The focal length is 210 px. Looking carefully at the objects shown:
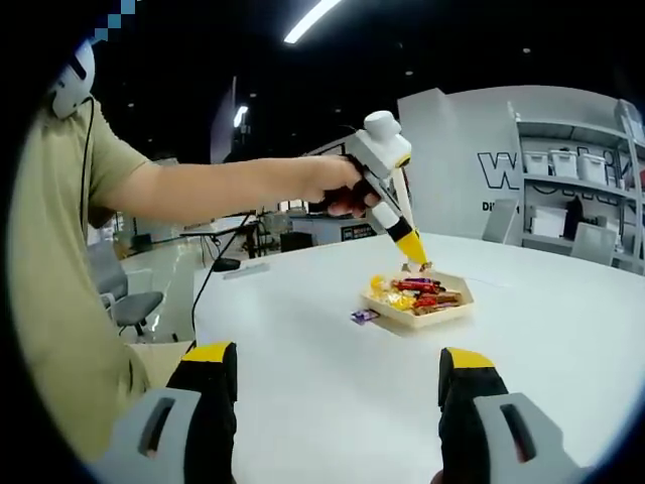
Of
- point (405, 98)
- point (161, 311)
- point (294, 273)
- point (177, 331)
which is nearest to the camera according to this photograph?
point (294, 273)

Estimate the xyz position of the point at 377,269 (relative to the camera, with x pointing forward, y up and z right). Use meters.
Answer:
(0.578, -0.047, 0.116)

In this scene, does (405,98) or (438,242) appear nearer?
(438,242)

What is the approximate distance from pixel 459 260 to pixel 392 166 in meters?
0.512

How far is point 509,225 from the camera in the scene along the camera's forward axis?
42.40 inches

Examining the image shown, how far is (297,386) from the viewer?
0.195 m

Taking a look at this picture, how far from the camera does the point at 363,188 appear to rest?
249 millimetres

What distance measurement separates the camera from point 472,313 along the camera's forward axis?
0.304 metres

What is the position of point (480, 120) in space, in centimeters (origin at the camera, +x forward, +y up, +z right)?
(181.7, 165.8, 181.7)

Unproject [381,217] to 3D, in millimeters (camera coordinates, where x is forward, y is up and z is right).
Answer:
(241, 41, 54)

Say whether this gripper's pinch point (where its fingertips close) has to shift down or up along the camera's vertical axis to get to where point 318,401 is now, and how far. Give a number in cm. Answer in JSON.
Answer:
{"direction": "down", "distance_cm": 9.3}

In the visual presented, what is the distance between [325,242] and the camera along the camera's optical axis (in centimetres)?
272.6

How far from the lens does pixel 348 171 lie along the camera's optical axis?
244 millimetres

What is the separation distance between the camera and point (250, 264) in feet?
2.250

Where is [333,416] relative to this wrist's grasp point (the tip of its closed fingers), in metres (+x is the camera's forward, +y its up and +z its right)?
(0.027, -0.097, -0.013)

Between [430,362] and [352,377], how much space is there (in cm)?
9.7

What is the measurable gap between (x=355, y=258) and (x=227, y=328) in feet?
1.591

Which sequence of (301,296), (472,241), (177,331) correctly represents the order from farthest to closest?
(177,331)
(472,241)
(301,296)

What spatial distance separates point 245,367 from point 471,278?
51.1 cm

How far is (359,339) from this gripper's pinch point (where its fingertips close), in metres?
0.168

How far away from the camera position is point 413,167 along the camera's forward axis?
2586 mm

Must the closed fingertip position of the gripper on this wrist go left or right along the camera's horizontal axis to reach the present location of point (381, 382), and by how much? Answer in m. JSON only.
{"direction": "right", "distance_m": 0.038}

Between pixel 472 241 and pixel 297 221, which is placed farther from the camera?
pixel 297 221

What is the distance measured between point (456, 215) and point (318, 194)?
2625 mm

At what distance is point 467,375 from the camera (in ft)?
0.227

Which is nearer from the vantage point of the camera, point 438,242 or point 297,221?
point 438,242

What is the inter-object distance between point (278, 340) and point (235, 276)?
356mm
